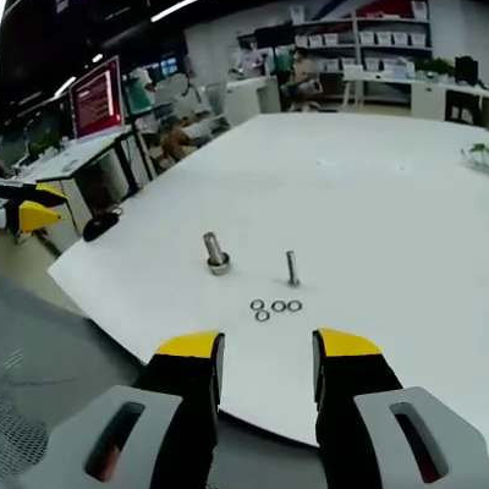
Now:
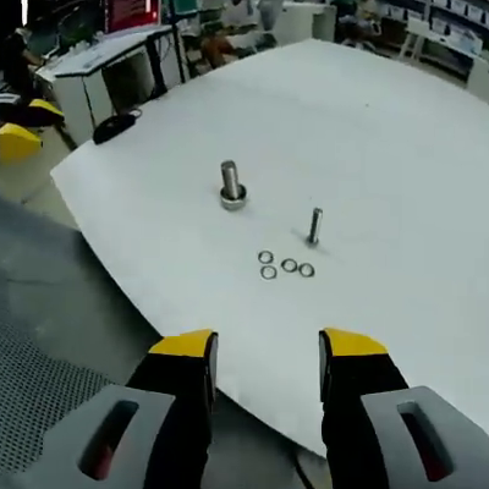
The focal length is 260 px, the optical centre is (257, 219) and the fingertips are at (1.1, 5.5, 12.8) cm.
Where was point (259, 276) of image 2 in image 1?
[255, 320]
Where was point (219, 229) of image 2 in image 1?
[210, 291]
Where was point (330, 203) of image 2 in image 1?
[304, 247]
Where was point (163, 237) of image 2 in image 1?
[164, 309]
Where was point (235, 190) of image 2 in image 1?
[219, 256]
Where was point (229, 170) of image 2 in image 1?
[210, 240]
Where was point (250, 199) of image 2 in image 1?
[233, 263]
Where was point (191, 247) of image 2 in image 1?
[190, 311]
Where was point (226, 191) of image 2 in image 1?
[211, 259]
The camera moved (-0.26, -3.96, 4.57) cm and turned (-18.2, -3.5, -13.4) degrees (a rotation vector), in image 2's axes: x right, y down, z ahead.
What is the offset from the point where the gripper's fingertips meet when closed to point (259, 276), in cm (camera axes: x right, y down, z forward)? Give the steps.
In image 1: (255, 320)
Lens distortion: too large to triangulate
Estimated depth ≈ 28.2 cm
Right of the camera = (x - centre x) × depth / focal length = (259 - 257) × 28.2 / 260 = 0.2 cm
Down from the camera = (y - centre y) × depth / focal length = (276 - 219) × 28.2 / 260 = 6.2 cm
From the fingertips = (right, down, depth) - fingertips = (0.2, 6.2, 28.2) - (1.1, 5.5, 12.8) = (-0.9, 0.7, 15.4) cm
Between the fingers? no
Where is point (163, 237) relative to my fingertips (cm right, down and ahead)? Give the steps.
In image 1: (164, 309)
Lens distortion: too large to triangulate
Estimated depth ≈ 32.3 cm
Right of the camera ≈ -12.4 cm
Down from the camera ≈ 2.4 cm
From the fingertips = (right, down, depth) - fingertips = (-12.4, 2.4, 32.3) - (1.1, 5.5, 12.8) = (-13.5, -3.1, 19.5) cm
Between the fingers? no
